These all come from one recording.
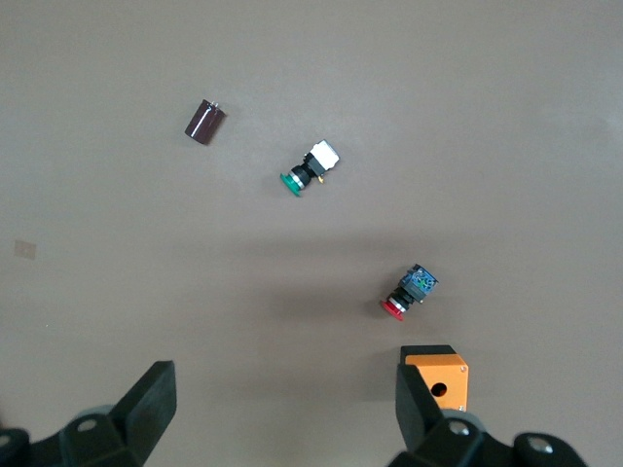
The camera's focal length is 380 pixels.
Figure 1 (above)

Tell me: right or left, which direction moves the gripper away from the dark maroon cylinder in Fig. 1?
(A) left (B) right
(B) right
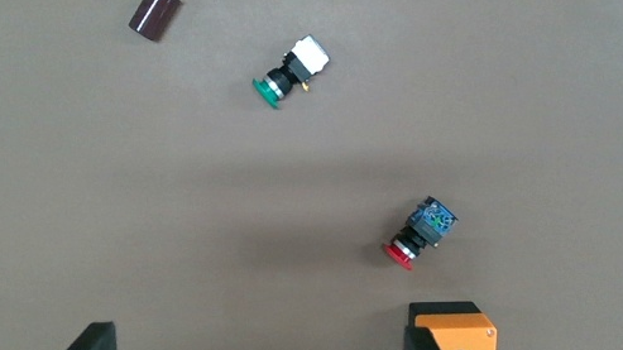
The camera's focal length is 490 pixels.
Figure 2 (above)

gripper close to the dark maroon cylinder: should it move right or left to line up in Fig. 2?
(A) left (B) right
(A) left
